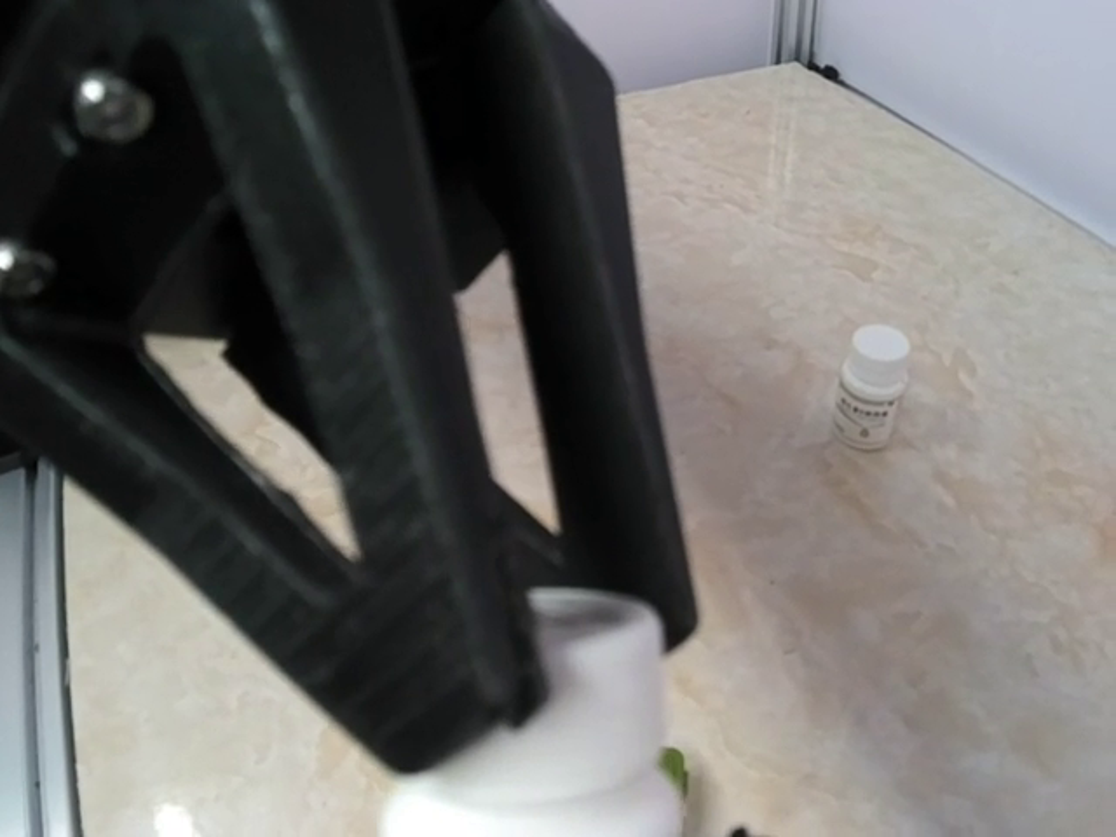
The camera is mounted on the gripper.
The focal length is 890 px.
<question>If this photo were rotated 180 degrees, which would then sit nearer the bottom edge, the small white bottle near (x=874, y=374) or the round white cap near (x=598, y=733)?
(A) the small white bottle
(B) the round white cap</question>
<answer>A</answer>
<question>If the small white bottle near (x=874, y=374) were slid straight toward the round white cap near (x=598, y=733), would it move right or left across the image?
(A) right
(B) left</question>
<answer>B</answer>
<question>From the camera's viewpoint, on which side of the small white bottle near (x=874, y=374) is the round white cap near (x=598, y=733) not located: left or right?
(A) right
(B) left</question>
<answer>A</answer>
